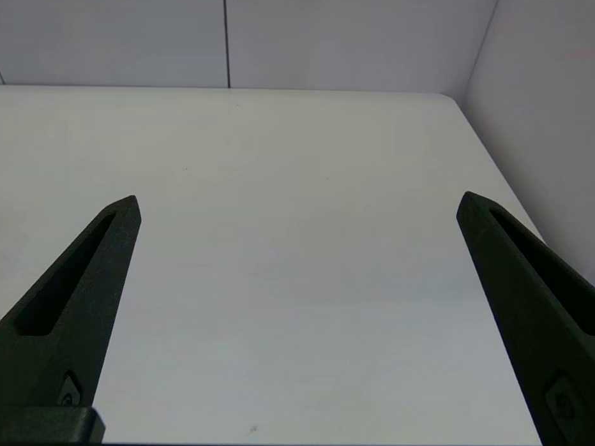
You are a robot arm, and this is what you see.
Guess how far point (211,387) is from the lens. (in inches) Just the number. 13.0
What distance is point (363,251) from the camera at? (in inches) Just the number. 18.2
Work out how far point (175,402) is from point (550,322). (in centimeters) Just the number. 29.9
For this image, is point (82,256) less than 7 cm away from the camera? No.
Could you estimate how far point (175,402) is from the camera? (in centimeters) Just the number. 31.8
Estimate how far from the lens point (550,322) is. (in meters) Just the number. 0.088
